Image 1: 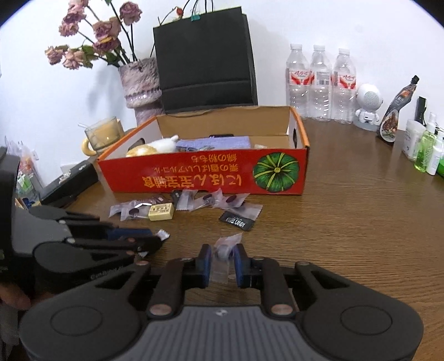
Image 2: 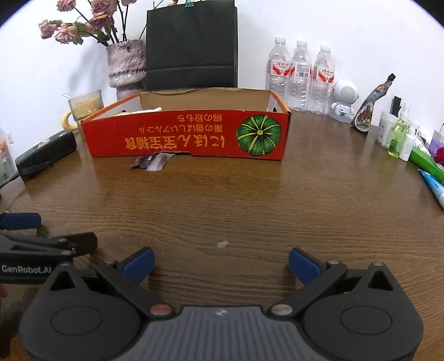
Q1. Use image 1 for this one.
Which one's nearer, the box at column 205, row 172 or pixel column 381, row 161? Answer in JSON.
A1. {"result": "box at column 205, row 172"}

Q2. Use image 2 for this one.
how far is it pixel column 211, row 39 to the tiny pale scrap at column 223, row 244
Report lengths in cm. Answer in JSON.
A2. {"result_cm": 50.4}

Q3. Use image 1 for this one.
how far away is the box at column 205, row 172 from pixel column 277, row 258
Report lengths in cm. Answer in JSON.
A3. {"result_cm": 14.4}

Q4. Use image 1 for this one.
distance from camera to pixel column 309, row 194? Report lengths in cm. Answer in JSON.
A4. {"result_cm": 26.9}

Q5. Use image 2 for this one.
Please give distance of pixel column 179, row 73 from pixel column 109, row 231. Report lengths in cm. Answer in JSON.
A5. {"result_cm": 48.0}

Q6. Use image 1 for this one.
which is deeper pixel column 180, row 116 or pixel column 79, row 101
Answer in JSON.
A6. {"result": "pixel column 79, row 101"}

